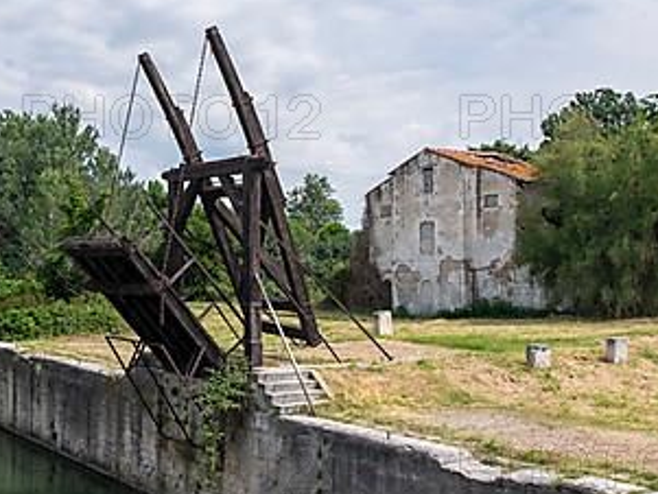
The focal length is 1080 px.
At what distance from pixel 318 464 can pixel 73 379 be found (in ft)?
29.6

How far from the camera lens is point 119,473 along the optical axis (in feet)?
63.7

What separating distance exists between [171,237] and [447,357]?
5.01m

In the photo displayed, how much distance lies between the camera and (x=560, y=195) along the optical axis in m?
30.9

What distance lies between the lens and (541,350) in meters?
18.4

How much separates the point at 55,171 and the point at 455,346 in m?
28.2

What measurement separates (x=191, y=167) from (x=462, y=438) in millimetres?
6919

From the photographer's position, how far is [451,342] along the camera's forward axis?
73.1ft

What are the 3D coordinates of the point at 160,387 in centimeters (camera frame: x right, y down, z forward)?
(-264, 221, 1694)

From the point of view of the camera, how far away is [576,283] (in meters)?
30.2

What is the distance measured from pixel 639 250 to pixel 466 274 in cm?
629

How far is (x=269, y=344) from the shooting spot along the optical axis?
65.5 feet

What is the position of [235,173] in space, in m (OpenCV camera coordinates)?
(-1.45, -1.12, 16.52)

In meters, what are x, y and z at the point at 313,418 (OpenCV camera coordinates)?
(-0.21, 2.24, 14.38)

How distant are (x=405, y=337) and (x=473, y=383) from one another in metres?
6.68

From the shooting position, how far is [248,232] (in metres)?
15.9

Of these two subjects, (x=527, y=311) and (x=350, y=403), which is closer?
(x=350, y=403)

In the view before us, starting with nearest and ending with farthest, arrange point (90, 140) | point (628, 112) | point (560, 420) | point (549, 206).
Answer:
point (560, 420), point (549, 206), point (90, 140), point (628, 112)

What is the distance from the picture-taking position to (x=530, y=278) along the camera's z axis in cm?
3231

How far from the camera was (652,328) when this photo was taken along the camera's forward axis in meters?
25.1

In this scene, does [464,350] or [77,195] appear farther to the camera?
[77,195]

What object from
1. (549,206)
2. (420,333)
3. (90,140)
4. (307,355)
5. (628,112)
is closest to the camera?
(307,355)

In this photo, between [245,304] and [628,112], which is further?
[628,112]
